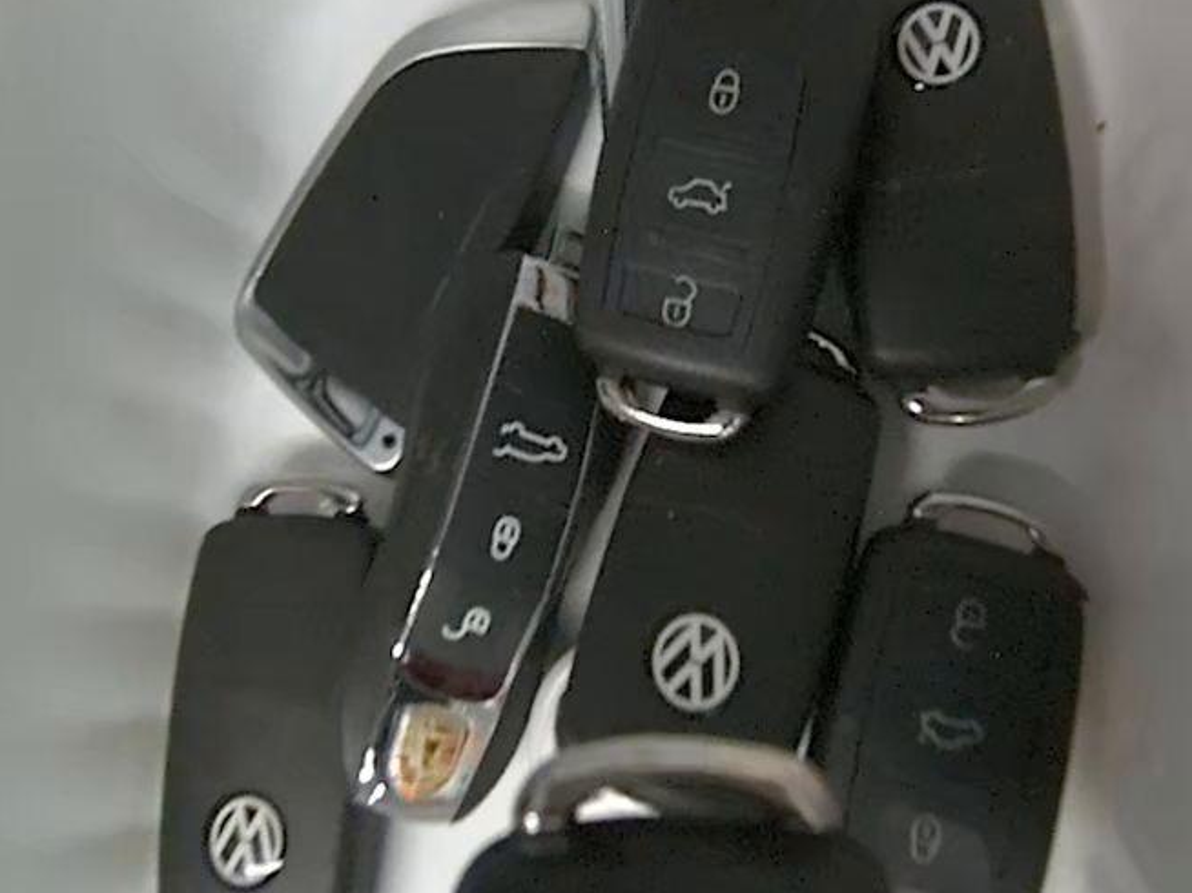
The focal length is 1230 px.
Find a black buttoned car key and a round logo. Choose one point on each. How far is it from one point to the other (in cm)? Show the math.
Black buttoned car key: pixel (963, 210), depth ~ 17.6 cm
Round logo: pixel (695, 651), depth ~ 16.8 cm
Offset across the image ~ 6.9 cm
Depth offset = 17.6 - 16.8 = 0.8 cm
Straight-line distance = sqrt(offset across the image**2 + depth offset**2) = sqrt(6.9**2 + 0.8**2) = 6.9 cm
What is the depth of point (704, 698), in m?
0.17
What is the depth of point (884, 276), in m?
0.18
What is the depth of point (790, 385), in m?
0.17
